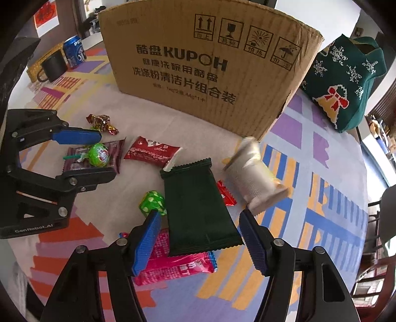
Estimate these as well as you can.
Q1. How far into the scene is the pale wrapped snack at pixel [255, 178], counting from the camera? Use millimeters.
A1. 132 millimeters.

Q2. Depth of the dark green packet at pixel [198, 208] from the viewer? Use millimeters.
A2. 118 millimeters.

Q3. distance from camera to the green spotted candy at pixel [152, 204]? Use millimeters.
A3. 124 millimeters.

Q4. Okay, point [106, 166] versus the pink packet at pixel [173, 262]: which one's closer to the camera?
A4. The pink packet at pixel [173, 262].

